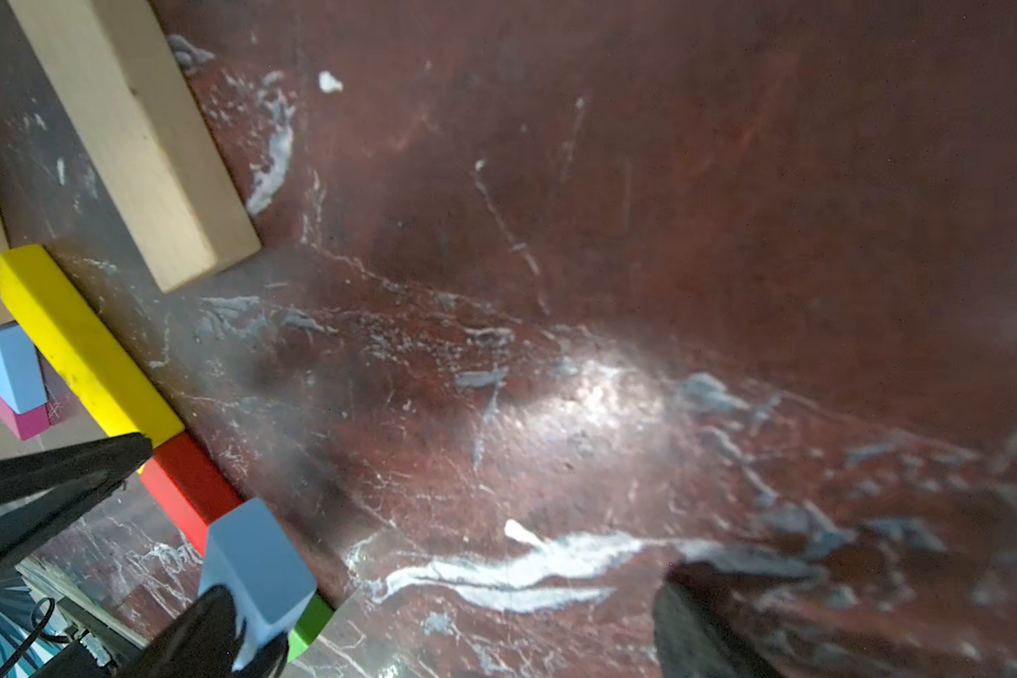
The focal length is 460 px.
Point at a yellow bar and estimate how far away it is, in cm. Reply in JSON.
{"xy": [127, 407], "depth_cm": 17.1}
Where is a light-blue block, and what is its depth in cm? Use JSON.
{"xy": [253, 561], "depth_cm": 11.4}
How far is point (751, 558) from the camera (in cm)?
8.3
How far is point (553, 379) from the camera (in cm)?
8.9
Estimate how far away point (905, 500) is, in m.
0.067
